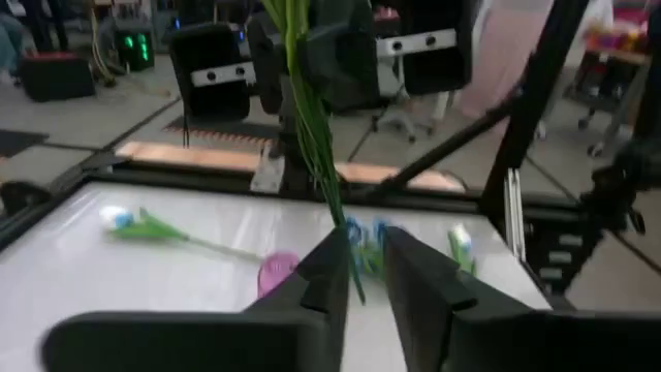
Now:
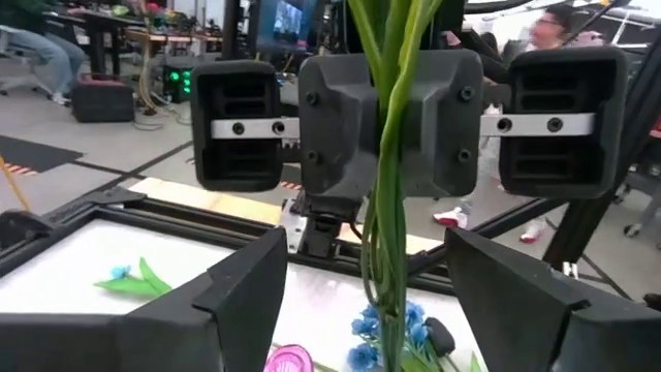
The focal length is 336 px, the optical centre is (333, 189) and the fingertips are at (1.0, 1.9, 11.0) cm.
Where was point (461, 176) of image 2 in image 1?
[369, 90]
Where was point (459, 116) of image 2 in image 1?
[358, 45]
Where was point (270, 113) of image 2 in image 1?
[232, 60]
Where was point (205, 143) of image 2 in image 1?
[188, 91]
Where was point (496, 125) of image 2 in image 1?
[391, 47]
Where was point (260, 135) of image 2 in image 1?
[228, 79]
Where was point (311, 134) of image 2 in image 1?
[264, 73]
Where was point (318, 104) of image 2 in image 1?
[267, 49]
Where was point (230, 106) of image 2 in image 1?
[202, 61]
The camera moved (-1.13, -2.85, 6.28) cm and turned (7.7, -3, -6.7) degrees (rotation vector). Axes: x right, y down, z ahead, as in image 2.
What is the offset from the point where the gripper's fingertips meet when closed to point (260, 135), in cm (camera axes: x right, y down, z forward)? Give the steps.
In image 1: (228, 79)
Lens distortion: too large to triangulate
Depth by eye ≈ 15.9 cm
Right of the camera = (x − centre x) × depth ÷ focal length = (260 − 333) × 15.9 ÷ 336 = -3.5 cm
Down from the camera = (y − centre y) × depth ÷ focal length = (135 − 189) × 15.9 ÷ 336 = -2.6 cm
Offset = (right, down, depth) − fingertips = (-3.5, -2.6, 15.9) − (1.0, 1.9, 11.0) = (-4.5, -4.5, 4.9) cm
Would closing now pinch that exact spot? no
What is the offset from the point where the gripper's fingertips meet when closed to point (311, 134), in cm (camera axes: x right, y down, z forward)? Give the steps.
In image 1: (264, 73)
Lens distortion: too large to triangulate
Depth by eye ≈ 13.6 cm
Right of the camera = (x − centre x) × depth ÷ focal length = (311 − 333) × 13.6 ÷ 336 = -0.9 cm
Down from the camera = (y − centre y) × depth ÷ focal length = (134 − 189) × 13.6 ÷ 336 = -2.2 cm
Offset = (right, down, depth) − fingertips = (-0.9, -2.2, 13.6) − (1.0, 1.9, 11.0) = (-1.9, -4.1, 2.6) cm
Would closing now pinch that exact spot? no
